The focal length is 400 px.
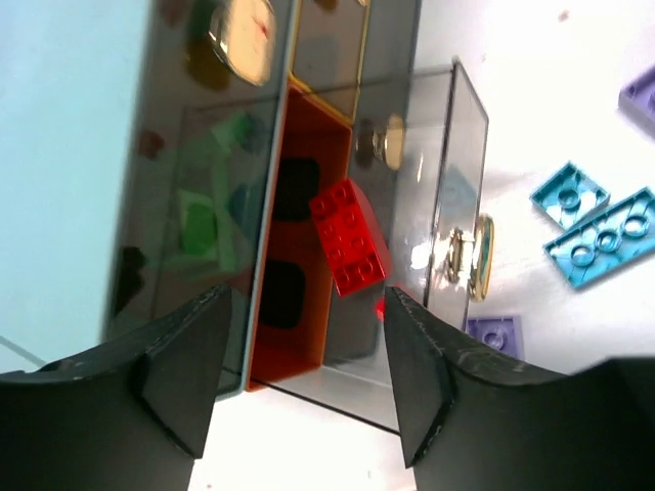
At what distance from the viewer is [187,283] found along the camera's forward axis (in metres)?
0.171

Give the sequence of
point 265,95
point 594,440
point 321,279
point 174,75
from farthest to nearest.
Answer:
point 321,279
point 265,95
point 174,75
point 594,440

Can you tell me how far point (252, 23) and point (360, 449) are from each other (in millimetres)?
317

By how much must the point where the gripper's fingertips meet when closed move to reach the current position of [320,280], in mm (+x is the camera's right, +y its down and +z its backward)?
(6, 4, -118)

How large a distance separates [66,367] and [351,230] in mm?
178

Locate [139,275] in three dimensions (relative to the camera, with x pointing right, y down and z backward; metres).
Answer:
(-0.068, 0.010, -0.152)

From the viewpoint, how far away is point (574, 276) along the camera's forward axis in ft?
0.815

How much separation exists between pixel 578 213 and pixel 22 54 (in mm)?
336

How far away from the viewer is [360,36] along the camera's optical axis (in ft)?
0.872

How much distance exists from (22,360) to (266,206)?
132 mm

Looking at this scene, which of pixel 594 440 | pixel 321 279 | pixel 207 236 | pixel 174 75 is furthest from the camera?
pixel 321 279

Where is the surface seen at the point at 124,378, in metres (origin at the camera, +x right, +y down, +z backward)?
(-0.035, 0.023, -0.071)

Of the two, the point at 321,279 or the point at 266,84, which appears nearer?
the point at 266,84

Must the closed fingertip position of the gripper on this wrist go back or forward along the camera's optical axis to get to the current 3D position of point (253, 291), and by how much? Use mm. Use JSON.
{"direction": "forward", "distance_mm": 56}

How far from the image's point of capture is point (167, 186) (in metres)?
0.158

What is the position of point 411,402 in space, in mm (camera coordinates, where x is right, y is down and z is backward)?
(24, 39, -103)

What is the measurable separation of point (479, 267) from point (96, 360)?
0.500 ft

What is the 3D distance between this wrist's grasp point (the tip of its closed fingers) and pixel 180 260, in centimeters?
5.6

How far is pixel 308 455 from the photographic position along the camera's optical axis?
0.362m

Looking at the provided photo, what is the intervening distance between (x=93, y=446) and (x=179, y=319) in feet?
0.151

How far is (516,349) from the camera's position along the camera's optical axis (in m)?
0.260

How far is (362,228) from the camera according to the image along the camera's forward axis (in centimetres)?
23.2

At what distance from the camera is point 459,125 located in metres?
0.174

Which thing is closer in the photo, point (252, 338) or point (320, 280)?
point (252, 338)

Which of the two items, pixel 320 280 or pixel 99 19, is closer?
pixel 99 19

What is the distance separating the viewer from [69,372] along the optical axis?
69 millimetres

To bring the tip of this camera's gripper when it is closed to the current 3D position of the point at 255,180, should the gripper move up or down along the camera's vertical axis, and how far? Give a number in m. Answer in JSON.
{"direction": "up", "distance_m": 0.051}
